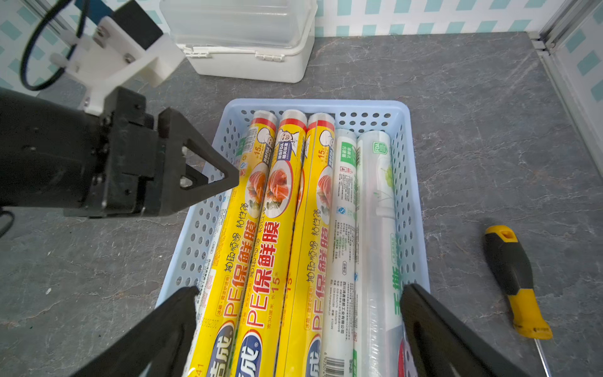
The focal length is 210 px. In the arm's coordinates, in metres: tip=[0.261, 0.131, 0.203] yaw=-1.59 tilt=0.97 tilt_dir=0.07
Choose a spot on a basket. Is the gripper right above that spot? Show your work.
Basket: at (319, 104)
Where the gripper would land: (313, 306)
Gap right in the image ≈ 0.016 m
Gap up in the image ≈ 0.234 m
Image right, in the arm's axes = (cos(yaw), sin(yaw)) = (cos(-1.59), sin(-1.59)) = (-0.019, -1.000)
Image up, in the arm's axes = (-sin(yaw), cos(yaw)) = (1.000, -0.019)
Move = gap right × image right + gap up × image up = 0.016 × (-0.019, -1.000) + 0.234 × (1.000, -0.019) = (0.234, -0.020) m
New position = tip + move = (0.261, 0.131) + (0.234, -0.020) = (0.495, 0.111) m
Length of the move = √(0.234² + (-0.020)²) = 0.235 m
Lined up (within 0.02 m)? 0.235 ≥ 0.02, so no
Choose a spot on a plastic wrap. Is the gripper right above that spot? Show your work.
Plastic wrap: at (277, 202)
Where the gripper would land: (313, 306)
Gap right in the image ≈ -0.038 m
Gap up in the image ≈ 0.096 m
Image right, in the arm's axes = (cos(yaw), sin(yaw)) = (cos(-1.59), sin(-1.59)) = (-0.019, -1.000)
Image up, in the arm's axes = (-sin(yaw), cos(yaw)) = (1.000, -0.019)
Move = gap right × image right + gap up × image up = -0.038 × (-0.019, -1.000) + 0.096 × (1.000, -0.019) = (0.097, 0.036) m
New position = tip + move = (0.261, 0.131) + (0.097, 0.036) = (0.358, 0.167) m
Length of the move = √(0.097² + 0.036²) = 0.103 m
Lined up (within 0.02 m)? 0.103 ≥ 0.02, so no
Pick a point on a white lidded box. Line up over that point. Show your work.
White lidded box: at (248, 49)
Where the gripper would land: (313, 306)
Gap right in the image ≈ -0.109 m
Gap up in the image ≈ 0.386 m
Image right, in the arm's axes = (cos(yaw), sin(yaw)) = (cos(-1.59), sin(-1.59)) = (-0.019, -1.000)
Image up, in the arm's axes = (-sin(yaw), cos(yaw)) = (1.000, -0.019)
Move = gap right × image right + gap up × image up = -0.109 × (-0.019, -1.000) + 0.386 × (1.000, -0.019) = (0.388, 0.102) m
New position = tip + move = (0.261, 0.131) + (0.388, 0.102) = (0.649, 0.233) m
Length of the move = √(0.388² + 0.102²) = 0.401 m
Lined up already (within 0.02 m)? 0.401 ≥ 0.02, so no
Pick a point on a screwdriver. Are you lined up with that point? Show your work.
Screwdriver: at (512, 270)
Where the gripper would land: (313, 306)
Gap right in the image ≈ 0.218 m
Gap up in the image ≈ 0.034 m
Image right, in the arm's axes = (cos(yaw), sin(yaw)) = (cos(-1.59), sin(-1.59)) = (-0.019, -1.000)
Image up, in the arm's axes = (-sin(yaw), cos(yaw)) = (1.000, -0.019)
Move = gap right × image right + gap up × image up = 0.218 × (-0.019, -1.000) + 0.034 × (1.000, -0.019) = (0.030, -0.219) m
New position = tip + move = (0.261, 0.131) + (0.030, -0.219) = (0.291, -0.088) m
Length of the move = √(0.030² + (-0.219)²) = 0.221 m
Lined up (within 0.02 m)? 0.221 ≥ 0.02, so no
